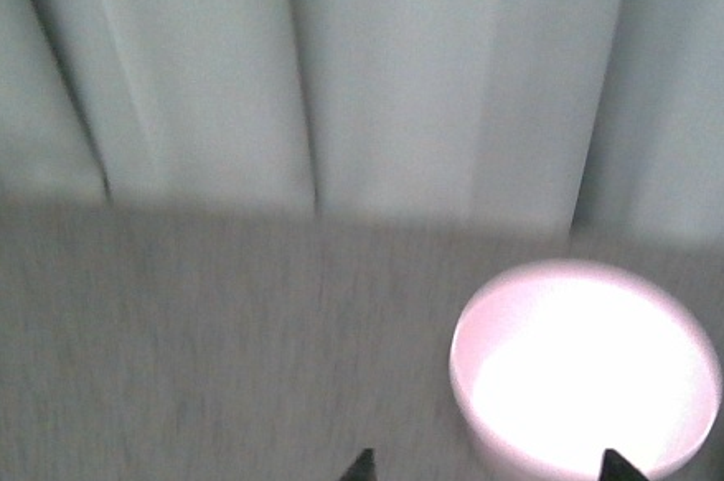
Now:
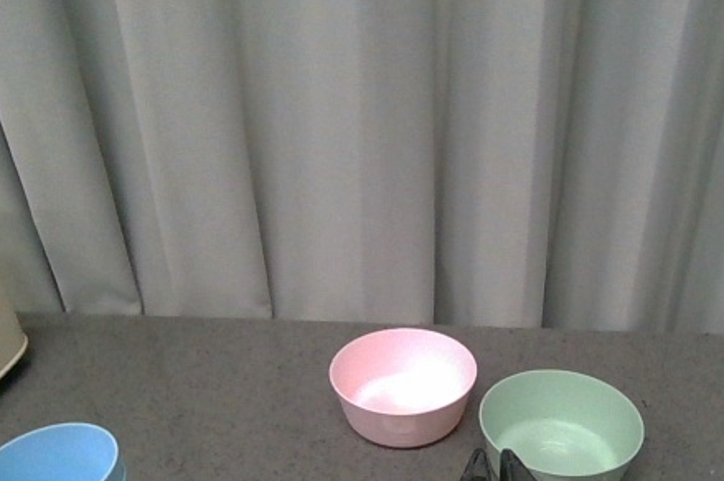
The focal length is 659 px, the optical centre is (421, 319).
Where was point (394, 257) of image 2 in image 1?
[536, 127]
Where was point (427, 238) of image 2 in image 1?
[595, 93]
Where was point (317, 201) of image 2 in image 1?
[408, 18]
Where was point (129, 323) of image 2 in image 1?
[86, 219]
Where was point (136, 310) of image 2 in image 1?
[95, 186]
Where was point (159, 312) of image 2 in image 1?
[133, 187]
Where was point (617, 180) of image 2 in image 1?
out of view
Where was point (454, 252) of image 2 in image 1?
[628, 117]
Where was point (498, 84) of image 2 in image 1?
out of view
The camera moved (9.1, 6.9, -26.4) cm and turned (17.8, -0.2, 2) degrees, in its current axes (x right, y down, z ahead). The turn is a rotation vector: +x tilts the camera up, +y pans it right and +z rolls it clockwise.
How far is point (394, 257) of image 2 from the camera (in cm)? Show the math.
Match in image 1: (536, 127)
Lens distortion: small
Without the rotation = (536, 127) rotated by (-17.8, 0.2, -2) degrees = (531, 333)
Parallax in x = 531 − 394 = 137 px
Pixels from centre = 531 − 421 = 110 px
Depth = (focal length × move right − pixels from centre × move ahead) ÷ parallax = (659 × 9.1 − 110 × (-26.4)) ÷ 137 = (5996.9 − (-2904)) ÷ 137 = 8900.9 ÷ 137 = 65.0 cm
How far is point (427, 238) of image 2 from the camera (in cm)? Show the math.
Match in image 1: (595, 93)
Lens distortion: small
Without the rotation = (595, 93) rotated by (-17.8, 0.2, -2) degrees = (584, 300)
Parallax in x = 584 − 427 = 157 px
Pixels from centre = 584 − 421 = 163 px
Depth = (focal length × move right − pixels from centre × move ahead) ÷ parallax = (659 × 9.1 − 163 × (-26.4)) ÷ 157 = (5996.9 − (-4303.2)) ÷ 157 = 10300.1 ÷ 157 = 65.6 cm
